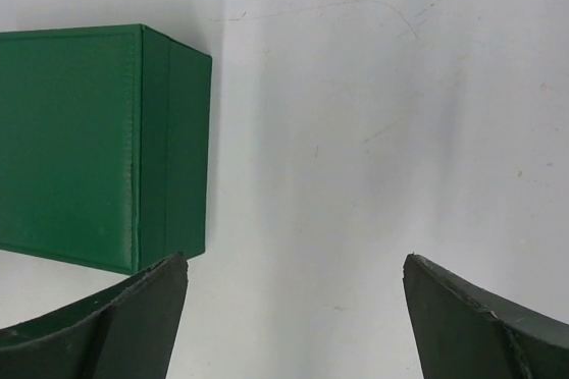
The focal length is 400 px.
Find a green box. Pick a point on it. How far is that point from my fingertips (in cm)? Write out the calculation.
Where the fingertips would meet: at (295, 260), depth ≈ 14.9 cm
Green box: at (88, 118), depth ≈ 27.6 cm
Forward = object depth - fingertip depth = 27.6 - 14.9 = 12.7 cm
Right of the fingertips ≈ -14.5 cm
Down from the fingertips ≈ -8.4 cm
Distance = √(forward² + right² + down²) = √(12.7² + (-14.5)² + (-8.4)²) = 21.0 cm
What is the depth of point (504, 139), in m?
0.270
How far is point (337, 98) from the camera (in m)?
0.305
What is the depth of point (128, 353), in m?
0.098
